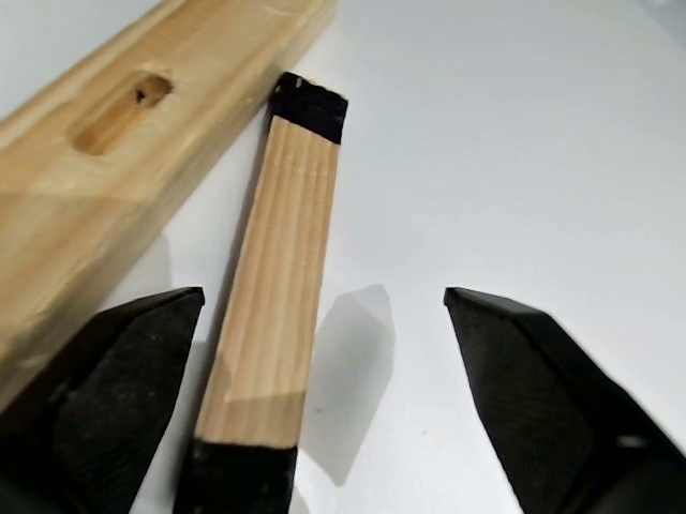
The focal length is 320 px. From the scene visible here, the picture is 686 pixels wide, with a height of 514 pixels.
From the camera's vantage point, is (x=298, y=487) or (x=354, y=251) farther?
(x=354, y=251)

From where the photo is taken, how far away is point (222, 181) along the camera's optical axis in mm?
126

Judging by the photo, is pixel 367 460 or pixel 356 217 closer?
pixel 367 460

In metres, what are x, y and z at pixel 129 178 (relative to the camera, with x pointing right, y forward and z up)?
(-0.058, 0.091, 0.027)

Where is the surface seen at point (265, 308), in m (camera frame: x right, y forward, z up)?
(-0.022, 0.100, -0.010)

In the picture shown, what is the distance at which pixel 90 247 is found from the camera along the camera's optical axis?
0.08m

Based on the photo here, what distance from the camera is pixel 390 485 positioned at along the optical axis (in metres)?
0.10

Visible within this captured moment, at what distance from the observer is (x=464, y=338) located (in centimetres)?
8.9

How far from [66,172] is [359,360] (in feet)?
0.34

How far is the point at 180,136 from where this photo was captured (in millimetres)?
101

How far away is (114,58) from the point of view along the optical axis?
0.340ft

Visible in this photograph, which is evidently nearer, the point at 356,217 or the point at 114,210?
the point at 114,210

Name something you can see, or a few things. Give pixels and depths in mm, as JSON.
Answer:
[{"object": "loose leg", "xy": [108, 181], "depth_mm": 89}, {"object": "crossbar", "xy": [272, 312], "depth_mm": 100}]

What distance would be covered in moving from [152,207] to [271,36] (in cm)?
8.6

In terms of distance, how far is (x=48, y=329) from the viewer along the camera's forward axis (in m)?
0.08

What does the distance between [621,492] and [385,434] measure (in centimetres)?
6.9

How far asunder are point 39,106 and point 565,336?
144 millimetres

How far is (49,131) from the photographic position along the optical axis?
0.292 feet
